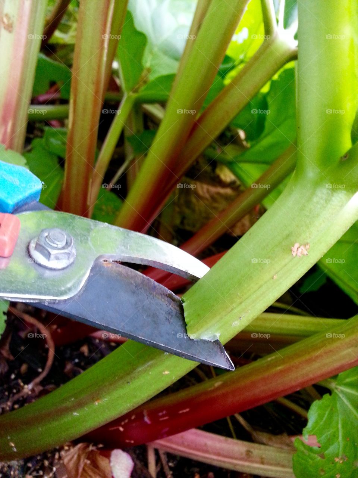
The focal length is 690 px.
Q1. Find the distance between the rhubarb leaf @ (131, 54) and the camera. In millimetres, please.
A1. 338 mm

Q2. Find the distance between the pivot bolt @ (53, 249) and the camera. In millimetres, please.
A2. 221 mm

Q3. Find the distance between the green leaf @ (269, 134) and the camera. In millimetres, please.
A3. 344 mm

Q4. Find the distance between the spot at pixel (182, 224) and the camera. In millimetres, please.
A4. 400 mm

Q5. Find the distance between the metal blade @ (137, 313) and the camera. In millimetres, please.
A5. 226 mm

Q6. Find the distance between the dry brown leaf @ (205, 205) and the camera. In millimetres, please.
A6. 403 mm

